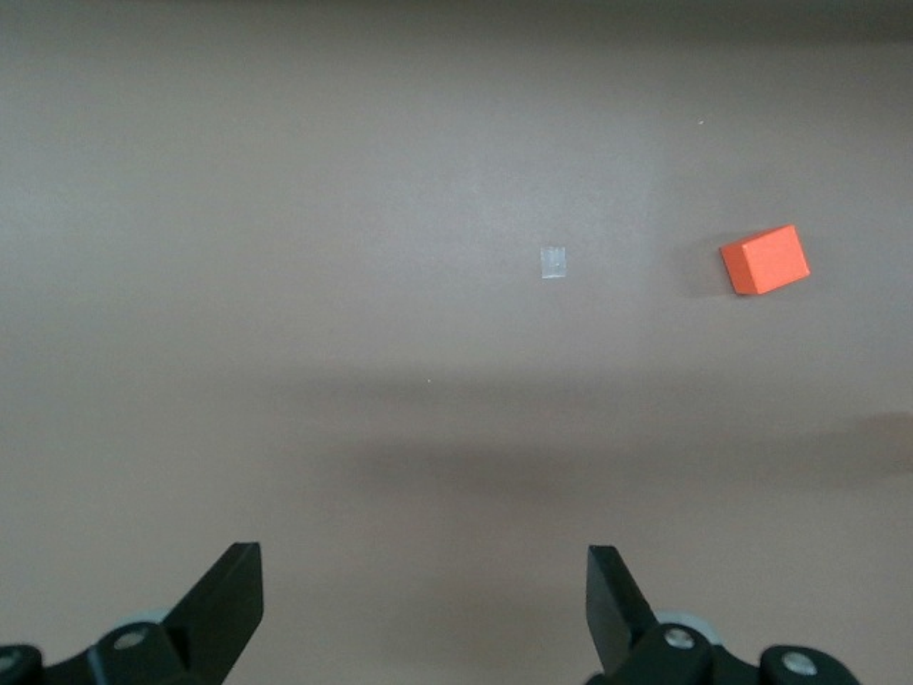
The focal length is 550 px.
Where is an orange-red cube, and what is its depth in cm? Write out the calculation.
Location: (765, 260)
Endpoints: (756, 235), (775, 287)
Size in pixels = √((775 − 756)² + (287 − 235)²) = 55 px
Actual size ≈ 5.1 cm
Distance from the camera = focal length × actual size ÷ size in pixels = 550 × 5.1 ÷ 55 = 51.0 cm
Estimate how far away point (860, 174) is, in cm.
52.4
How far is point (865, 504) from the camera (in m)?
0.57
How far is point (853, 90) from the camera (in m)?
0.52
